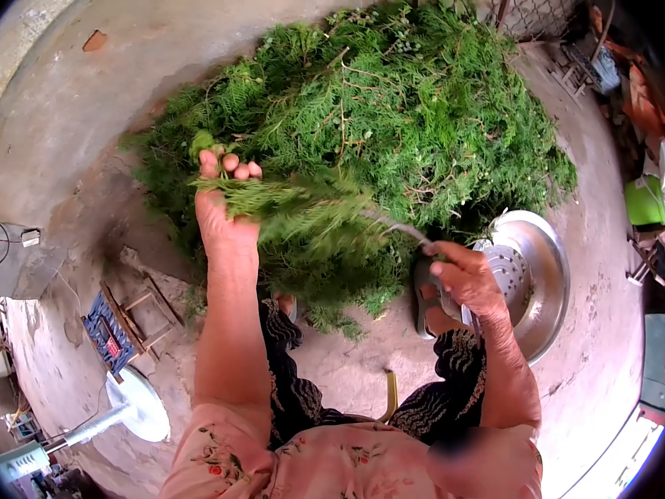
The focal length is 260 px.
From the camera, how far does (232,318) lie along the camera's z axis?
24.4cm

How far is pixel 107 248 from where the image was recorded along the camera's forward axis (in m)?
0.749

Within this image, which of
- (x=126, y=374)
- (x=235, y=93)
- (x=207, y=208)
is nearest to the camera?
(x=207, y=208)

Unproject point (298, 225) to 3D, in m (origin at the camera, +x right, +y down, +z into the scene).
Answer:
(-0.036, -0.025, 0.267)

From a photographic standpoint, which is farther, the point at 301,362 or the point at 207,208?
the point at 301,362

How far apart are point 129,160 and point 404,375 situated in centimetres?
112.5

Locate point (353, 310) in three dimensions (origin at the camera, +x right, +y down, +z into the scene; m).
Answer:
(0.062, 0.177, 0.727)

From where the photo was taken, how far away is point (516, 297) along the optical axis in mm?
703

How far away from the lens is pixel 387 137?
451mm

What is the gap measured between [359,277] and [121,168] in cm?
85.3

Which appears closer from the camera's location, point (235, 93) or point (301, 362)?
point (235, 93)

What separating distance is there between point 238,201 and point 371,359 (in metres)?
0.634

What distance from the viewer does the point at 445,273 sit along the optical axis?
0.994 ft

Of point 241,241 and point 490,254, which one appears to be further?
point 490,254

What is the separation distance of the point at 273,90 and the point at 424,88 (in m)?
0.340

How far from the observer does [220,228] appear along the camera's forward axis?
24.0cm

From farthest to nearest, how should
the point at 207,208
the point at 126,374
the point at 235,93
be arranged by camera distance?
1. the point at 126,374
2. the point at 235,93
3. the point at 207,208

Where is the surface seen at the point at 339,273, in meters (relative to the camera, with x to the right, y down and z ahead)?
(0.016, 0.056, 0.592)

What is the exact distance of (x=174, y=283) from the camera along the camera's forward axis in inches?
29.70

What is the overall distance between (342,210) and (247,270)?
127 mm

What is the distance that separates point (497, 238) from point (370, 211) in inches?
25.01

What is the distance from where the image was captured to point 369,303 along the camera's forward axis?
0.720 metres

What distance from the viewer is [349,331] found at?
0.719m
